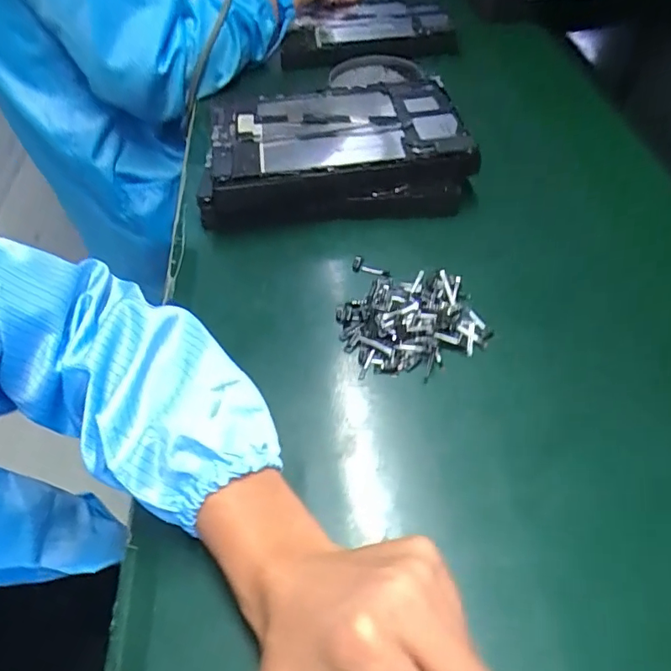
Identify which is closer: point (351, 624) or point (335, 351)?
point (351, 624)

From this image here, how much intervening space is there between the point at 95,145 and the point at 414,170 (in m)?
0.475

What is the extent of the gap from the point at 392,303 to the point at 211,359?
0.496 ft

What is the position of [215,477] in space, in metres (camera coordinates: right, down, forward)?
(-0.065, 0.077, 0.285)

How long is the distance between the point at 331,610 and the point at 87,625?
1.021ft

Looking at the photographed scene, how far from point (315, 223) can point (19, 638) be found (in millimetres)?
418

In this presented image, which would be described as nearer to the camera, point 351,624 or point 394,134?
point 351,624

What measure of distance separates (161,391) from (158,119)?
0.538m

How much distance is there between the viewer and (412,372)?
38.6 cm

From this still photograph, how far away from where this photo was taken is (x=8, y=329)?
0.291 meters

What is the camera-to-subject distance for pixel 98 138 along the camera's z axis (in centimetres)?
70.8

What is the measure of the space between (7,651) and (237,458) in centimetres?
28.8

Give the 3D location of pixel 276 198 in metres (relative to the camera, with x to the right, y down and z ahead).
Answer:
(-0.054, -0.126, 0.481)

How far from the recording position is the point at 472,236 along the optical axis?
0.502m

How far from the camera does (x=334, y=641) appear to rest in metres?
0.198

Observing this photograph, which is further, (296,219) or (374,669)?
(296,219)

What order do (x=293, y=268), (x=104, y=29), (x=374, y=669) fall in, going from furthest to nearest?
(x=104, y=29)
(x=293, y=268)
(x=374, y=669)

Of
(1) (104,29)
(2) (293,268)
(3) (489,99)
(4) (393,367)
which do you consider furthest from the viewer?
(3) (489,99)

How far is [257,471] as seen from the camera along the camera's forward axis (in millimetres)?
300

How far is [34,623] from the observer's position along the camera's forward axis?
0.415m

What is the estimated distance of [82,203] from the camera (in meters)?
0.809

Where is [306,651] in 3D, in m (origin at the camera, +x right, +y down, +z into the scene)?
(-0.011, 0.124, 0.207)

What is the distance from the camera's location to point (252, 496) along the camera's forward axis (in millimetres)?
288
